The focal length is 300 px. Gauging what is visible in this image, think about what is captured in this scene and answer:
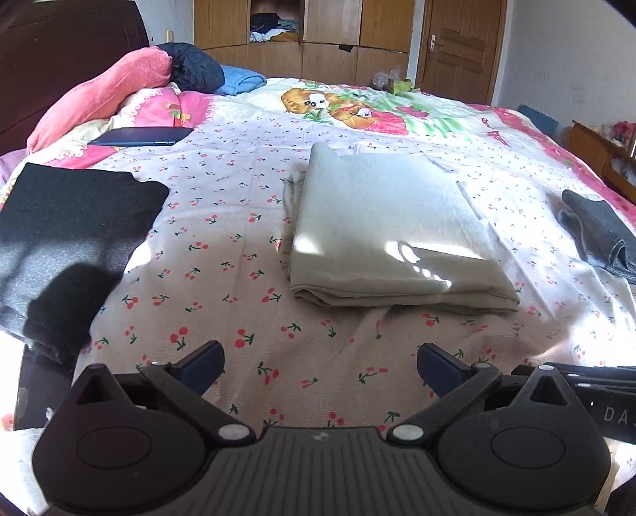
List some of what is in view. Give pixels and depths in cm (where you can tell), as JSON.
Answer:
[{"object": "black folded garment", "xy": [67, 222]}, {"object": "cherry-print bed sheet", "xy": [223, 278], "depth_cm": 23.3}, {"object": "pale green pants", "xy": [381, 222], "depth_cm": 25.8}]

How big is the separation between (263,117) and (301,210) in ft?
1.48

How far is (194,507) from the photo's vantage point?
36 mm

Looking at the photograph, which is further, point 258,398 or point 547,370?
point 258,398

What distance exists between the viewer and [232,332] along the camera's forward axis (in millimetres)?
189

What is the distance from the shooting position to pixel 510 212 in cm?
35.4

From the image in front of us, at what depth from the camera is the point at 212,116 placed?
586mm

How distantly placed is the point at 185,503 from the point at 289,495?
19 mm

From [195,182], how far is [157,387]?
0.34 metres

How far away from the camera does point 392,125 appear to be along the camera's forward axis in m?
0.61

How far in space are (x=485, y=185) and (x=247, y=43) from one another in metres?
2.25

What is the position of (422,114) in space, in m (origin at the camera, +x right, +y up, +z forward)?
(0.299, 0.474, 0.741)

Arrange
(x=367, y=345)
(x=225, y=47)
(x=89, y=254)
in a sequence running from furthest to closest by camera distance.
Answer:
(x=225, y=47), (x=89, y=254), (x=367, y=345)

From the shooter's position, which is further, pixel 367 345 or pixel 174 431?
pixel 367 345

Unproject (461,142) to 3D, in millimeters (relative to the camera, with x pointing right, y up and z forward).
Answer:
(339, 320, 603)

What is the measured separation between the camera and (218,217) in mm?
292

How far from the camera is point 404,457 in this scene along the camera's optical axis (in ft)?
0.17

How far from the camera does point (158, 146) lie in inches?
19.66
